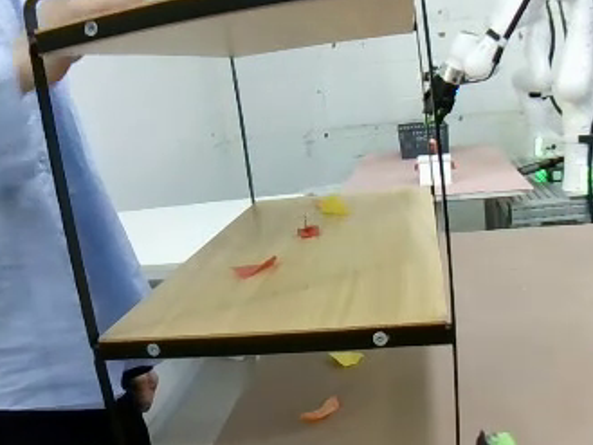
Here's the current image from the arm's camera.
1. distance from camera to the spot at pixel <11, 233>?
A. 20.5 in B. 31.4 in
A
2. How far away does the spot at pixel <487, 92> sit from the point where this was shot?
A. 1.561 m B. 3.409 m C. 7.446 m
B
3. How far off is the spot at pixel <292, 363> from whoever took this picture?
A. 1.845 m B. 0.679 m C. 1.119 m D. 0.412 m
B
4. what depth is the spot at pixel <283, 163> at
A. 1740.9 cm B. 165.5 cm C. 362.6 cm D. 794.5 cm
C
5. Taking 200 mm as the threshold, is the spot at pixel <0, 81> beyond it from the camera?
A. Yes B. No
A
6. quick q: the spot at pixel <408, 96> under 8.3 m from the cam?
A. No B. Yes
B
